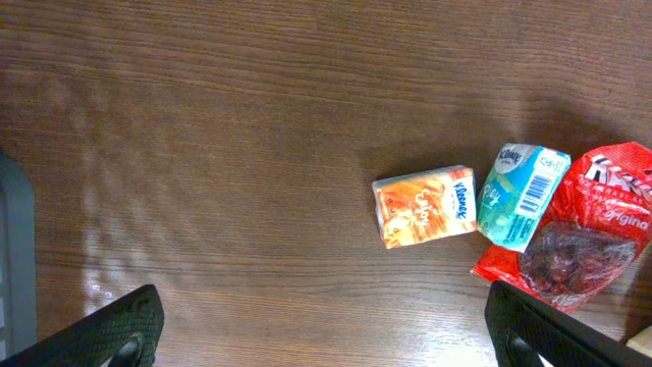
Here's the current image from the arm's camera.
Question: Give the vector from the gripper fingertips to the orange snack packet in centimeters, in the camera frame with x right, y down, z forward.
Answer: (7.8, -2.2, 16.1)

